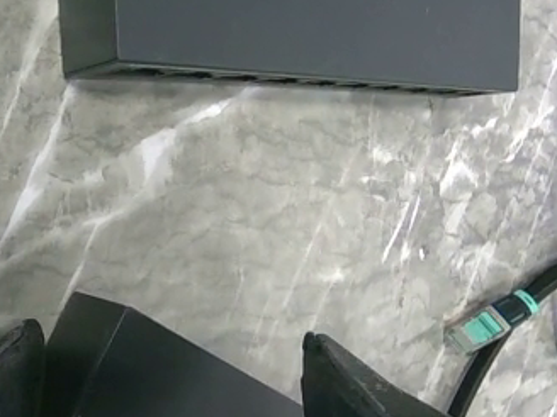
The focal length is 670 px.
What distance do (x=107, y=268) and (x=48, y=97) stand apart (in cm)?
4.3

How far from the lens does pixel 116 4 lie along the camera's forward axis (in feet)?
0.439

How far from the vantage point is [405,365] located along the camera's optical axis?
24.8cm

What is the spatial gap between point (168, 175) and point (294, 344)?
0.070 m

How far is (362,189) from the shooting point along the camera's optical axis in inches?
8.95

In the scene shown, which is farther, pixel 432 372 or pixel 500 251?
pixel 500 251

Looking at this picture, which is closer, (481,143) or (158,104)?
(158,104)

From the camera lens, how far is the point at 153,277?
0.171m

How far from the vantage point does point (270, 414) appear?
0.545ft

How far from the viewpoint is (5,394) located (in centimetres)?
11.3

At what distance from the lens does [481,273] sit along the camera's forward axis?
281mm

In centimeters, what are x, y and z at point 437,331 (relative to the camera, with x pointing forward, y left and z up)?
(26.1, -6.0, -4.8)

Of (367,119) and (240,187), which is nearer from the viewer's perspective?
(240,187)

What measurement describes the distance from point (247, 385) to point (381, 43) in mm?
100

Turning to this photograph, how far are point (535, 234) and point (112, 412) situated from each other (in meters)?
0.232

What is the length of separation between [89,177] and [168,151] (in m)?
0.024

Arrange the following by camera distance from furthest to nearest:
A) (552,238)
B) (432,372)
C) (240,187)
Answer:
1. (552,238)
2. (432,372)
3. (240,187)

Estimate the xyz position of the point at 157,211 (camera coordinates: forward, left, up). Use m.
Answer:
(0.171, 0.032, -0.001)

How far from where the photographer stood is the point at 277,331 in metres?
0.202

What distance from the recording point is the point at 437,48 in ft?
0.688

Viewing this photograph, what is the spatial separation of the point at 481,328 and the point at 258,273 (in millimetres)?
114

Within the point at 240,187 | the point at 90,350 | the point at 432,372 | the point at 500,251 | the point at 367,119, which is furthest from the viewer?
the point at 500,251

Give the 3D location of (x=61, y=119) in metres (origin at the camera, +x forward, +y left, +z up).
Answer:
(0.152, 0.050, 0.021)
